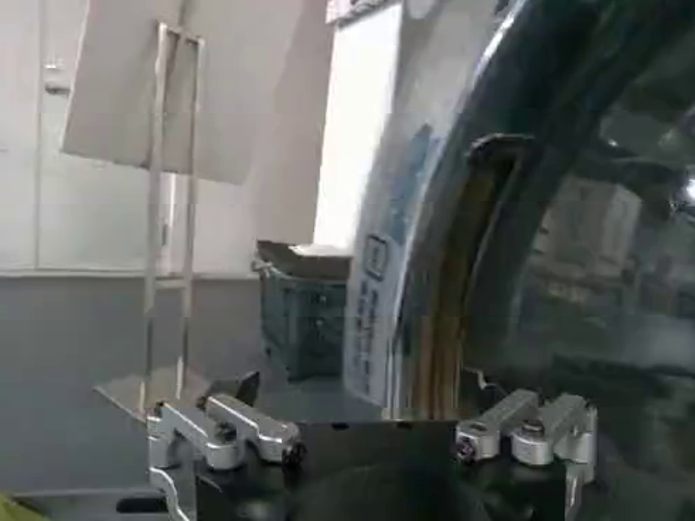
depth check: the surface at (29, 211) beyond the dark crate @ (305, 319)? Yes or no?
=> Yes
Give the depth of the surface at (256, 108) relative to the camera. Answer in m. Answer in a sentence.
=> The surface at (256, 108) appears at a camera distance of 1.39 m.
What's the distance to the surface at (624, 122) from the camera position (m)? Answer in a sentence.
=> From the viewpoint of this photo, the surface at (624, 122) is 0.22 m away.
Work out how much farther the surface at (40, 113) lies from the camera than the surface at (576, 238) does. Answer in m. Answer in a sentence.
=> How much farther the surface at (40, 113) is than the surface at (576, 238) from the camera: 2.29 m.
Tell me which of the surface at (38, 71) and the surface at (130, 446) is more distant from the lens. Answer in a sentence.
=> In this photo, of the surface at (38, 71) and the surface at (130, 446), the more distant one is the surface at (38, 71).
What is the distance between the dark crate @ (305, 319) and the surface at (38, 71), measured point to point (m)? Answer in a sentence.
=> The dark crate @ (305, 319) and the surface at (38, 71) sit about 2.26 m from each other.
